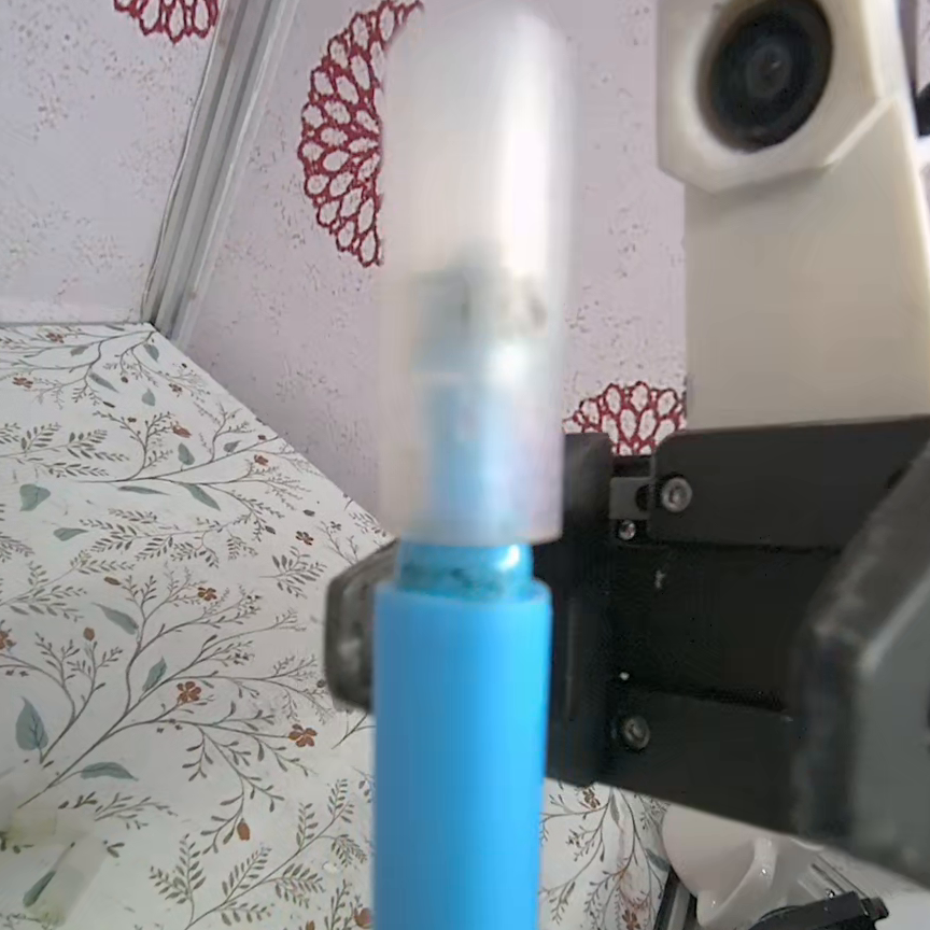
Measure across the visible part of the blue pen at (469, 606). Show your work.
True size: about 1.5 cm
Edge pixels: (377, 605), (551, 607)
Size in the image = sqrt((551 - 377)^2 + (607 - 605)^2) = 174 px
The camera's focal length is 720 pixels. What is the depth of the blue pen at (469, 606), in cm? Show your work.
Depth = focal length * true size / size in the image = 720 * 1.5 / 174 = 6.2 cm
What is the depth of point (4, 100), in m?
0.579
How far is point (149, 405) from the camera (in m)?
0.662
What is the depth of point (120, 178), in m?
0.699
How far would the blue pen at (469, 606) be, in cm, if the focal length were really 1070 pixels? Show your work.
Depth = focal length * true size / size in the image = 1070 * 1.5 / 174 = 9.2 cm
